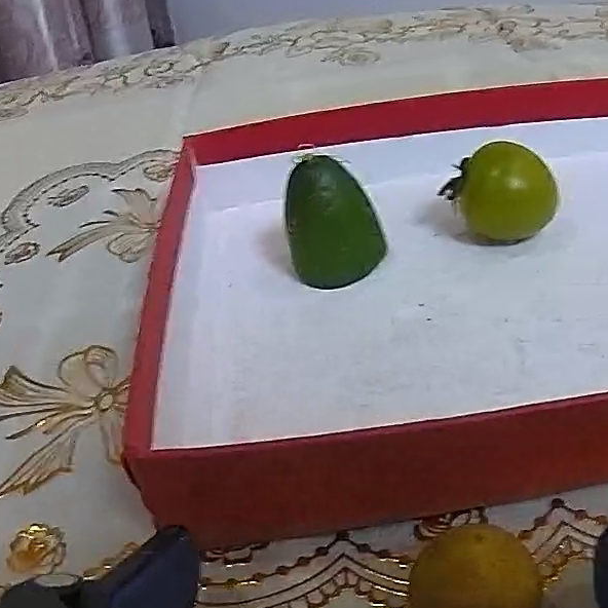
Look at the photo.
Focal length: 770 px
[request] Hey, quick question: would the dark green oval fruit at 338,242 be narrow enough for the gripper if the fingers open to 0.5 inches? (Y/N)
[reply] N
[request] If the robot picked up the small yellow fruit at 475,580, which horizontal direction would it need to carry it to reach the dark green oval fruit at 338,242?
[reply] left
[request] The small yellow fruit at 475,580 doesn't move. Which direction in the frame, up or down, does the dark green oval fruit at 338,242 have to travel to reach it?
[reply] down
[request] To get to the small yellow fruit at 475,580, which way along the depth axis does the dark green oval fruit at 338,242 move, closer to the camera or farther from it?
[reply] closer
